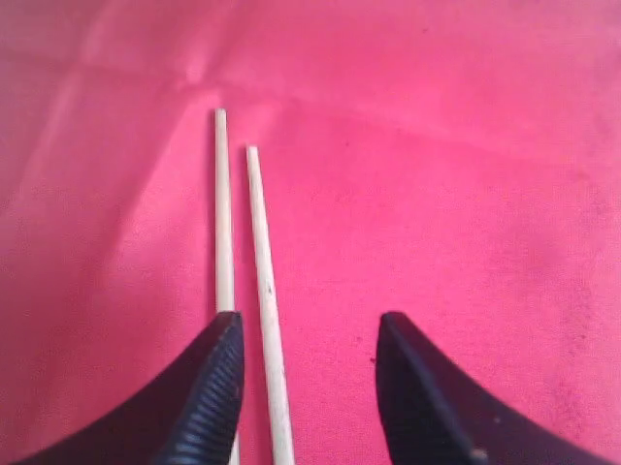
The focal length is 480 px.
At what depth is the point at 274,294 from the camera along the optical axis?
0.585 ft

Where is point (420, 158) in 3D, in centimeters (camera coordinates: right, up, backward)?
(4.6, 2.3, -19.6)

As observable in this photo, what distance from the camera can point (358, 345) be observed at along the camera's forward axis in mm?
172

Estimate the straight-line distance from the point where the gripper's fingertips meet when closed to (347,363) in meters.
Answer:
0.05

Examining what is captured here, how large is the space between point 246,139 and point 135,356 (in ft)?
0.31

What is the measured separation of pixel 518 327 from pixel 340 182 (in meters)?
0.09

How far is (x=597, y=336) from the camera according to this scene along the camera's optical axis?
173 mm

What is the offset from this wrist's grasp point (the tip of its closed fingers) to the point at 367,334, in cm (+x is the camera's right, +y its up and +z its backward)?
(2.0, -1.0, -5.3)

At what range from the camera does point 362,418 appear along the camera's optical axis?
0.535 feet

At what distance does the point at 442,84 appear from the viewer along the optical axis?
20.6cm

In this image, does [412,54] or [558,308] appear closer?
[558,308]

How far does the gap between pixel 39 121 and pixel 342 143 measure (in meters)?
0.13

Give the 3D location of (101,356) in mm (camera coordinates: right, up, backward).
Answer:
(-75, -52, -176)

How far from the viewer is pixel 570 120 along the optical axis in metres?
0.20

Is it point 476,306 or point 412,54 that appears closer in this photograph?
point 476,306

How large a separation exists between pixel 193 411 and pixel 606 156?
0.19 metres

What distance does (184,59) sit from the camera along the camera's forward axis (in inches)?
8.50

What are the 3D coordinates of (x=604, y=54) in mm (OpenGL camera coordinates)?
(128, 69, -208)

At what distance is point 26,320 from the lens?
0.18m

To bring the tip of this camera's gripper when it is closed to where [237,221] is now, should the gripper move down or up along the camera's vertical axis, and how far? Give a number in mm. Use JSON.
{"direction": "up", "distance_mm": 31}

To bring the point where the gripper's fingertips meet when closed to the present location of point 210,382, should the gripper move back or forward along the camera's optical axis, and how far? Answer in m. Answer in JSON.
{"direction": "back", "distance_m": 0.035}

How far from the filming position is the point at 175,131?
0.21m

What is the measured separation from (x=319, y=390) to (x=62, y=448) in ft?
0.37

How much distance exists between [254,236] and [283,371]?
51 millimetres
